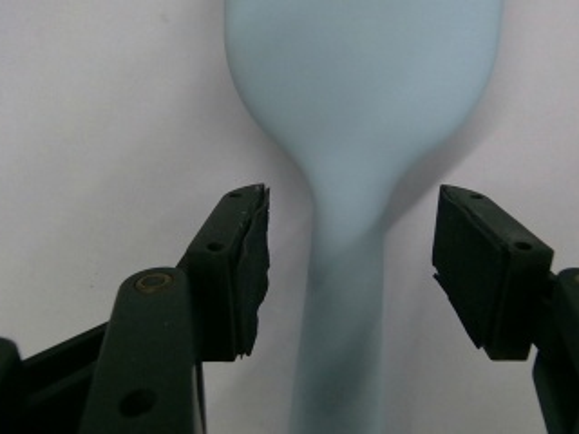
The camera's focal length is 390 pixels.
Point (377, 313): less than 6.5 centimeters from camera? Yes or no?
no
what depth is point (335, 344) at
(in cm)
9.9 centimeters
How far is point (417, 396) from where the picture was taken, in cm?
13.9 centimeters
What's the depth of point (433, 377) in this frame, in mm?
138 millimeters
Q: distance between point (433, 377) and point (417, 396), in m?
0.010 meters
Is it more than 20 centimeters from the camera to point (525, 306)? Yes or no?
no
